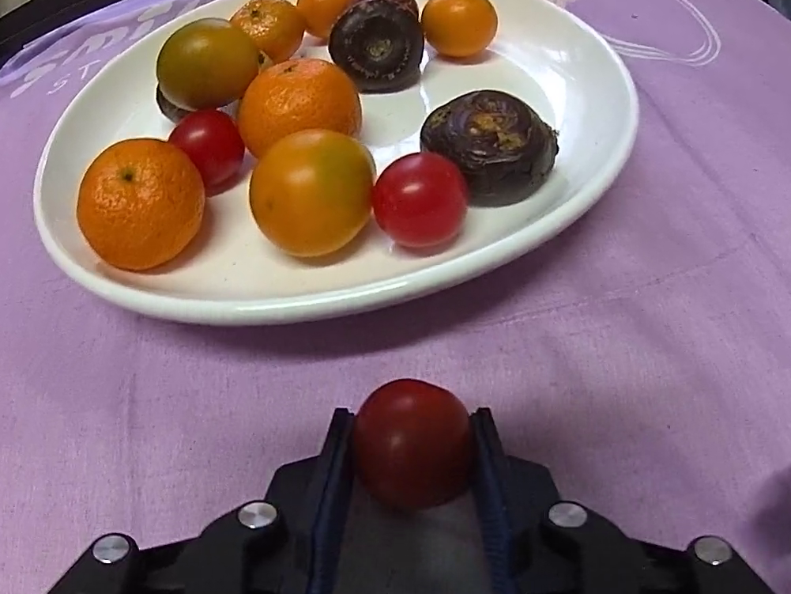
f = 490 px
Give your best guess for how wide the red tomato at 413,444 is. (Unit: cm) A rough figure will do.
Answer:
roughly 3cm
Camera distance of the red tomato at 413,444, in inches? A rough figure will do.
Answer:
Depth: 4in.
